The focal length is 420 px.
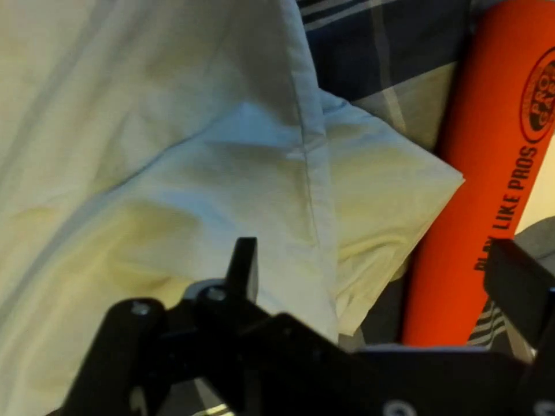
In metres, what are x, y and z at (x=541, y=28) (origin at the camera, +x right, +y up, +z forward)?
(0.169, 0.115, 0.267)

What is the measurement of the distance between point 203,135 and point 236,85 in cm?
4.1

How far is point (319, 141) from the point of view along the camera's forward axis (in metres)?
0.29

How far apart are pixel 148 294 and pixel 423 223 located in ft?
0.68

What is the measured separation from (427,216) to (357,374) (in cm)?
25.5

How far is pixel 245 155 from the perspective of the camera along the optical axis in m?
0.29

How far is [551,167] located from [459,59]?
0.13m

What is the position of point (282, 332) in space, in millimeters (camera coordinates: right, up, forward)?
(1, -27, 92)

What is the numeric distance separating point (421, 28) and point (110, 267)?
28.3 cm

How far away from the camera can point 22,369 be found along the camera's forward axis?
32.1 centimetres

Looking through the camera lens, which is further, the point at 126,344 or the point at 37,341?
the point at 37,341

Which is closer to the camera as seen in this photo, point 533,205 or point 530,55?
point 530,55

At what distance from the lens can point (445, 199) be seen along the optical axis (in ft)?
1.00

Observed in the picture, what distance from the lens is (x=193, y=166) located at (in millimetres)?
288

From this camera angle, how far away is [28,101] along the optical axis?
29.8 centimetres

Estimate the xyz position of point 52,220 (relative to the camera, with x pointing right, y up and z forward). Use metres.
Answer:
(-0.163, -0.009, 0.312)

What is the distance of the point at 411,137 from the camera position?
0.33 metres

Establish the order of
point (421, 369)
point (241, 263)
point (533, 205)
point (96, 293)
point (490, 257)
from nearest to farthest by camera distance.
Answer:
point (421, 369)
point (241, 263)
point (490, 257)
point (96, 293)
point (533, 205)

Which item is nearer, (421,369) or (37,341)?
(421,369)

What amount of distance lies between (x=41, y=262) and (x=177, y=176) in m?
0.12

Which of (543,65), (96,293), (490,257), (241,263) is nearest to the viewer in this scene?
(241,263)

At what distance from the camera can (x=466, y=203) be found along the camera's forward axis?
11.94 inches

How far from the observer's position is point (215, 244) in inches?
11.17
